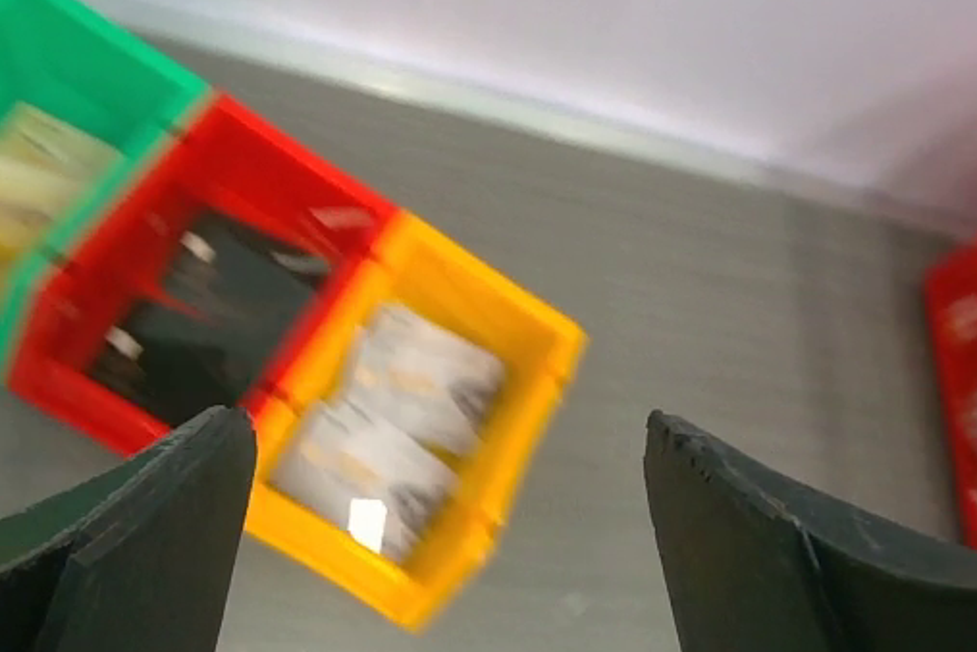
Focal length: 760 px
Is the straight-line distance from the robot's fingertips to the green bin at 20,41 at most 32 inches? Answer yes or no.
Yes
Which horizontal direction does the green bin at 20,41 take toward the yellow bin at 421,271 in this image, right or left?
right
Which way, up or down in the image, would the yellow bin at 421,271 have to slide to end up at the green bin at 20,41?
up
